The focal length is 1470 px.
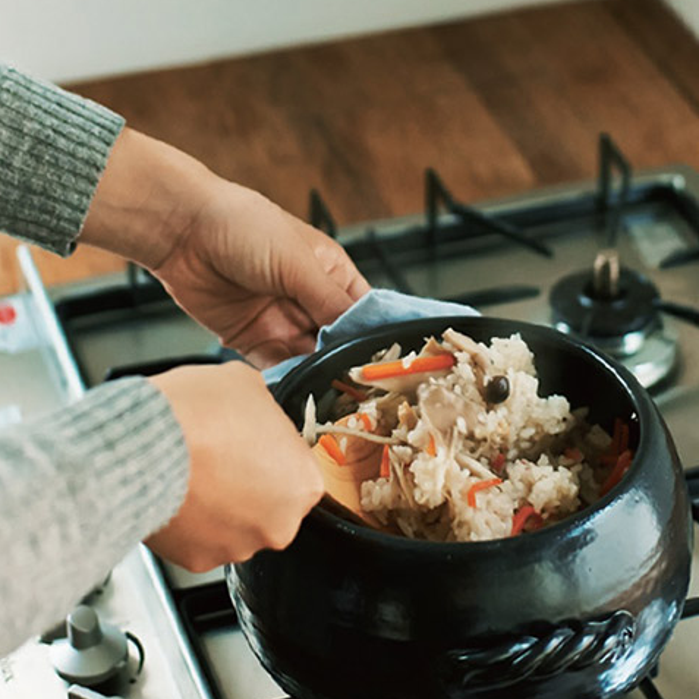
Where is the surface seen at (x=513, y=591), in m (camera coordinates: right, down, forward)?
(0.08, 0.11, 0.67)

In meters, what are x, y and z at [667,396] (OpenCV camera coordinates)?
(0.24, 0.04, 1.11)

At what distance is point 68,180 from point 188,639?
0.30 metres

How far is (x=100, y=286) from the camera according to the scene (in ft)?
4.05

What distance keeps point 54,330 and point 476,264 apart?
368 mm

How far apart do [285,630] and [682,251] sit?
0.65 meters

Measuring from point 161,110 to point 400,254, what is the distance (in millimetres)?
429

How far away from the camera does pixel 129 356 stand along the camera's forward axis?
1.20 meters

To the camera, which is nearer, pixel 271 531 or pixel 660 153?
pixel 271 531

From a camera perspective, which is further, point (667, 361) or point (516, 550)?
point (667, 361)

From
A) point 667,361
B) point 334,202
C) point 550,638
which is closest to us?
point 550,638

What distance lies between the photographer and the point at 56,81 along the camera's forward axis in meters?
1.65

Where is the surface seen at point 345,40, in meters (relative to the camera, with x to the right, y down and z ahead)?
(-0.01, -0.35, 1.69)

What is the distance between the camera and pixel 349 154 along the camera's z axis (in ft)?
4.92

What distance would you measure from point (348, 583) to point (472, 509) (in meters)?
0.08

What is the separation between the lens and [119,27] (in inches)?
64.2

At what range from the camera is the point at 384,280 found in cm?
125

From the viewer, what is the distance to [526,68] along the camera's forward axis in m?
1.62

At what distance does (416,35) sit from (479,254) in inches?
18.8

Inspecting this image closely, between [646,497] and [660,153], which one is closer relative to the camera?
[646,497]

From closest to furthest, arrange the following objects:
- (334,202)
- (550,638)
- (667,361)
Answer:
1. (550,638)
2. (667,361)
3. (334,202)

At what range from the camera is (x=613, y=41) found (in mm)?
1646

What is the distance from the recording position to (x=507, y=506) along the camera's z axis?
2.42 ft
